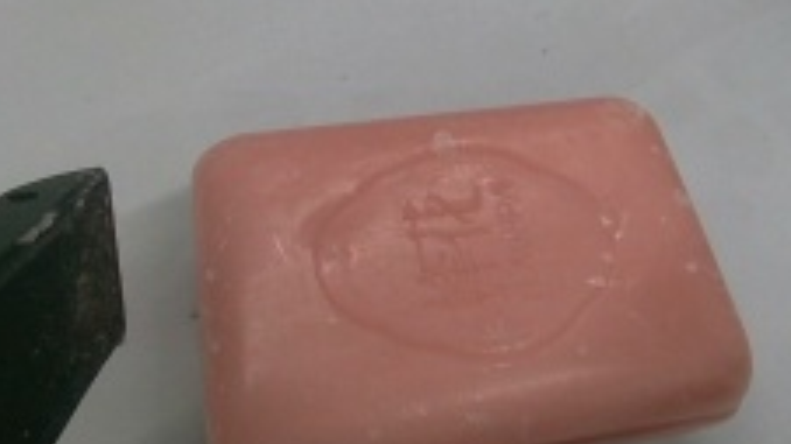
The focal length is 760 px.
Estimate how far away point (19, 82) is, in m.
0.148
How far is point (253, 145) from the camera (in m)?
0.114
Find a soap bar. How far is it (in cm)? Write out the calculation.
Position in the image: (470, 319)
Opposite edges: (204, 333), (703, 237)
Apparent size = √((703 − 204)² + (333 − 237)²) = 508 px
Real size ≈ 7.2 cm
Depth = focal length × real size / apparent size = 760 × 7.2 / 508 = 10.8 cm
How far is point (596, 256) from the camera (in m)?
0.108
